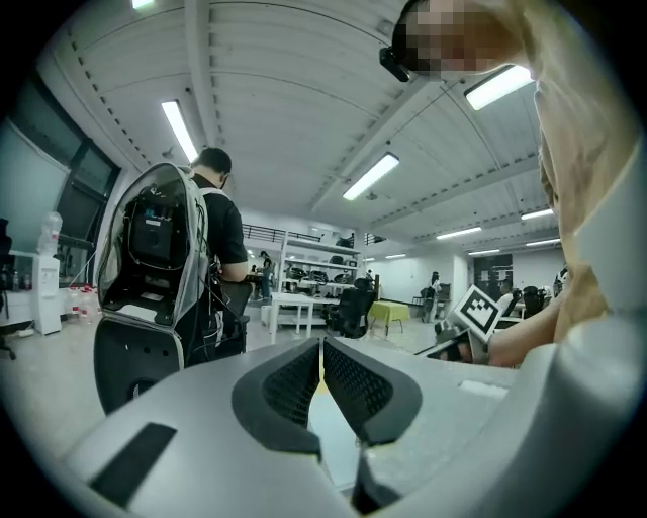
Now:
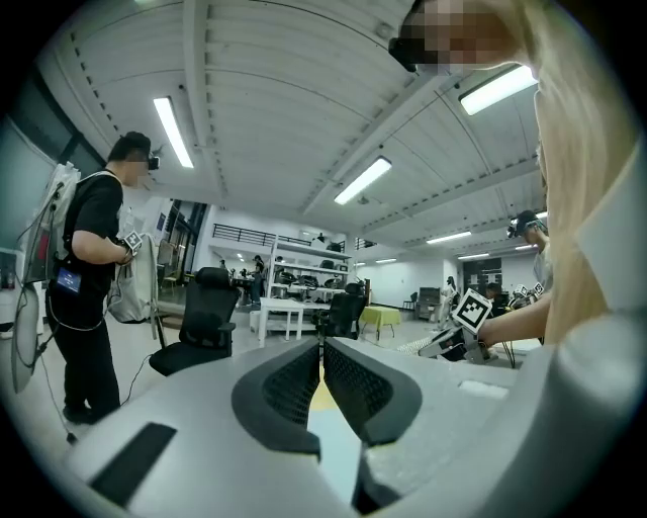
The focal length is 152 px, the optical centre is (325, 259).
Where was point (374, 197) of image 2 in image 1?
[383, 193]
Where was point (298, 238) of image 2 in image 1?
[308, 234]
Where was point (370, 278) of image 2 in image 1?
[379, 274]
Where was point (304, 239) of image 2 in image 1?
[314, 235]
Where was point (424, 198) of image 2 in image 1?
[433, 193]
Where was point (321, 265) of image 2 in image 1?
[331, 261]
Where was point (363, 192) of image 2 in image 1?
[371, 188]
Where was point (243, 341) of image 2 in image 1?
[255, 334]
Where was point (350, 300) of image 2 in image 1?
[359, 296]
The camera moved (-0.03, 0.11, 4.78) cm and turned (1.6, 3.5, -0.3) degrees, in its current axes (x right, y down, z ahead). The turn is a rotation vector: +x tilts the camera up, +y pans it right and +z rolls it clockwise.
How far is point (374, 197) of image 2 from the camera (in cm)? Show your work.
In image 1: (383, 193)
Lens distortion: small
Without the rotation = (383, 193) rotated by (-1.6, -3.5, 0.3) degrees = (372, 200)
Shift in y = 200 - 197 = 3 px, too small to triangulate
Depth ≈ 309.8 cm
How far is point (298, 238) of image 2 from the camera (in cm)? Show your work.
In image 1: (308, 234)
Lens distortion: small
Without the rotation = (308, 234) rotated by (-1.6, -3.5, 0.3) degrees = (299, 238)
Shift in x = 299 - 298 = 1 px, too small to triangulate
Depth ≈ 635.1 cm
